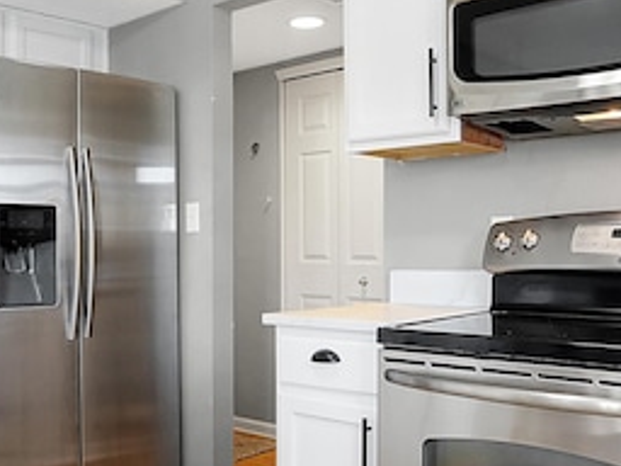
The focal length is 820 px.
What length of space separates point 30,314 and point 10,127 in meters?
0.70

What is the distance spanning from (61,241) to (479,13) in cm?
177

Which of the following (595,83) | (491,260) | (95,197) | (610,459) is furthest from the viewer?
(95,197)

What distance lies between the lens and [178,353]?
3587 millimetres

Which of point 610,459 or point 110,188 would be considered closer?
point 610,459

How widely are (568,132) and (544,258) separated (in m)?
0.37

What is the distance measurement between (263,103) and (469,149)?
3.01m

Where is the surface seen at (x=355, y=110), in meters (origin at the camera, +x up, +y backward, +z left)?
(0.38, -2.56, -0.13)

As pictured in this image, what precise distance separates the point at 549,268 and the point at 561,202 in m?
0.23

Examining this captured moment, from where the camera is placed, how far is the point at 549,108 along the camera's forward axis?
2.14m

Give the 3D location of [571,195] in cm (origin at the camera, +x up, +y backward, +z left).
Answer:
(11, -245, -75)

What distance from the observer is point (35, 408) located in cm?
300

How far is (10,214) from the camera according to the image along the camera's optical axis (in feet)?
9.79

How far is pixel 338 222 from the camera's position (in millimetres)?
4944

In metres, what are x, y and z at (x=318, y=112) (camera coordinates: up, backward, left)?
(0.74, -5.07, -0.04)

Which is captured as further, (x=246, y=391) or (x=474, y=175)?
(x=246, y=391)

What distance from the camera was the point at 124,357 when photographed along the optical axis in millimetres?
3323

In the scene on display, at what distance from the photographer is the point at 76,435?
313cm

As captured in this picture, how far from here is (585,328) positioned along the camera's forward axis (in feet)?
6.57

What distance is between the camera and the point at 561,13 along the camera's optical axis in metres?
2.11

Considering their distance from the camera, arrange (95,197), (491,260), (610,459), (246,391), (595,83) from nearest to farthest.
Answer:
(610,459) → (595,83) → (491,260) → (95,197) → (246,391)

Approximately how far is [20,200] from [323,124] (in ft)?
7.94
